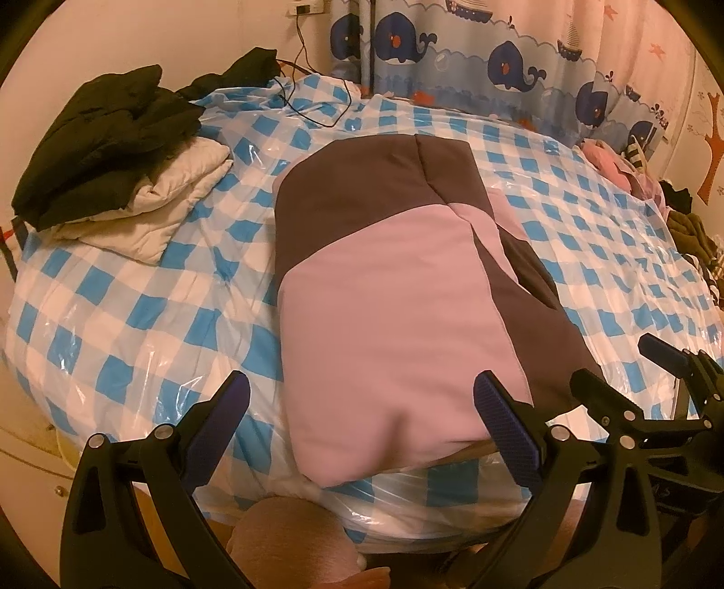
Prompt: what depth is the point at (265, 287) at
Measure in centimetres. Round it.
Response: About 37 cm from the camera.

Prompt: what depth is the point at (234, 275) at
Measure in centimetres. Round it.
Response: About 37 cm from the camera.

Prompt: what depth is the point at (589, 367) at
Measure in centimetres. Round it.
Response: About 17 cm from the camera.

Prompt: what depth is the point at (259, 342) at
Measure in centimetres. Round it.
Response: About 31 cm from the camera.

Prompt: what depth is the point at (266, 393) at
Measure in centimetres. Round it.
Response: About 28 cm from the camera.

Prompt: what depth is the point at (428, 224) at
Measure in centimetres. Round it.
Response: About 23 cm from the camera.

